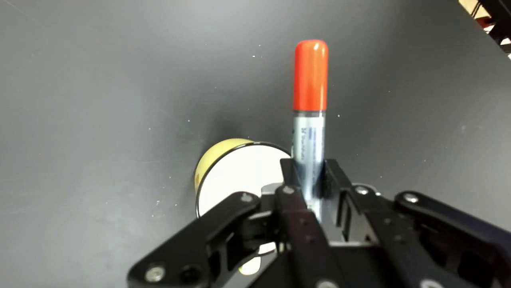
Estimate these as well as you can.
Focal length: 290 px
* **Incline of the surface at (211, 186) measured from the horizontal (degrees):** 2
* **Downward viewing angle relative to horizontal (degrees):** 73
